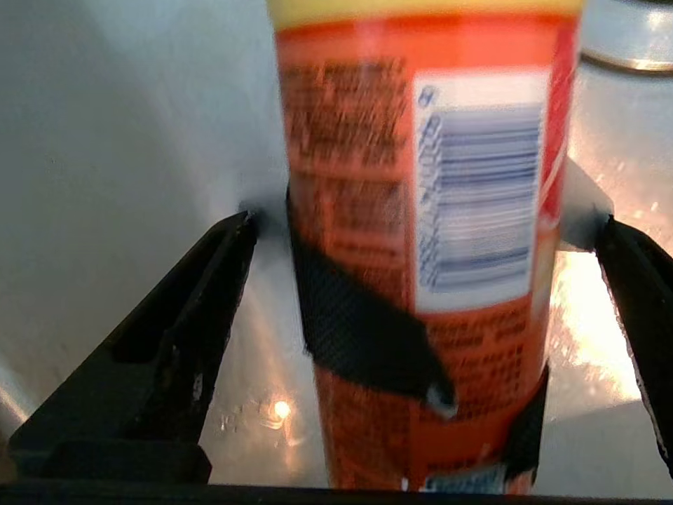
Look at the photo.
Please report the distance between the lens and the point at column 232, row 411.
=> 15.1 centimeters
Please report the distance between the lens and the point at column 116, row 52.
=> 11.2 centimeters
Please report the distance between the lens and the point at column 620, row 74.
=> 10.7 centimeters
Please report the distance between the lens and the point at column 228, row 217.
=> 12.2 centimeters
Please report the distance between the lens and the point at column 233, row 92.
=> 11.4 centimeters
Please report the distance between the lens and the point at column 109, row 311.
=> 13.8 centimeters
